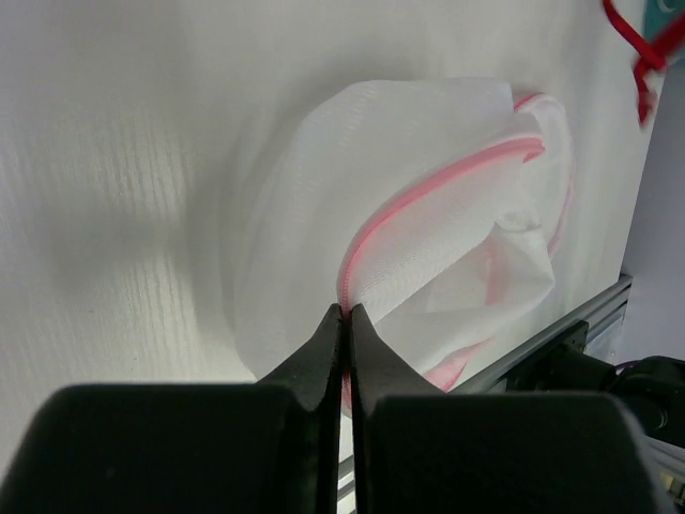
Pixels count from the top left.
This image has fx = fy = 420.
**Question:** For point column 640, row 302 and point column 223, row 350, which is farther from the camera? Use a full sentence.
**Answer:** Between point column 640, row 302 and point column 223, row 350, the more distant from the lens is point column 640, row 302.

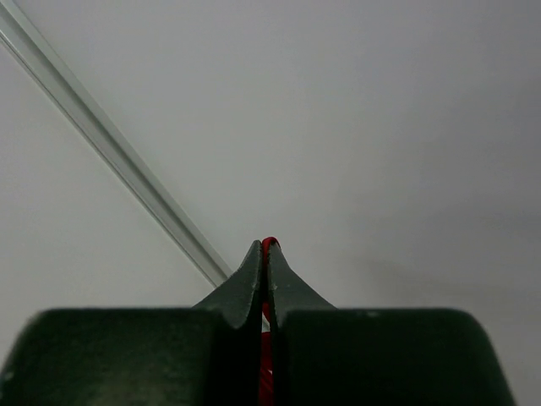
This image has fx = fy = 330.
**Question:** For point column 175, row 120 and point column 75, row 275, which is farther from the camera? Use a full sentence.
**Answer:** Between point column 175, row 120 and point column 75, row 275, the more distant from the lens is point column 75, row 275.

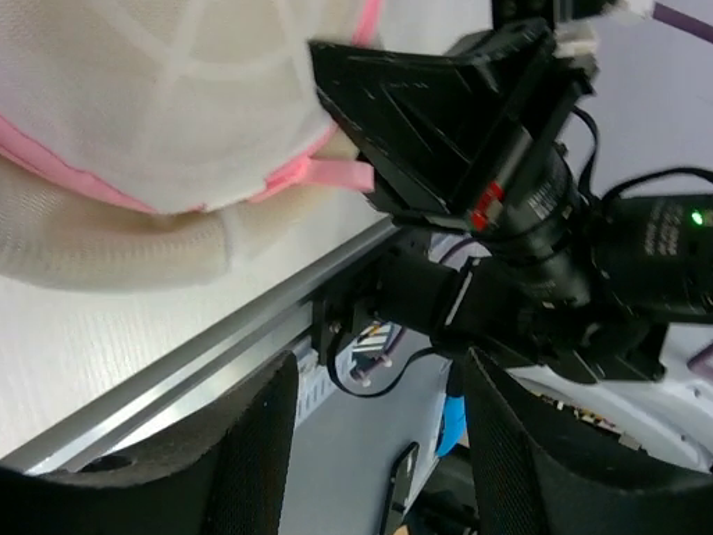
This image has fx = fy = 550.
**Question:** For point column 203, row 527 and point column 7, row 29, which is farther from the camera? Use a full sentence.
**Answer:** Between point column 203, row 527 and point column 7, row 29, the more distant from the lens is point column 7, row 29.

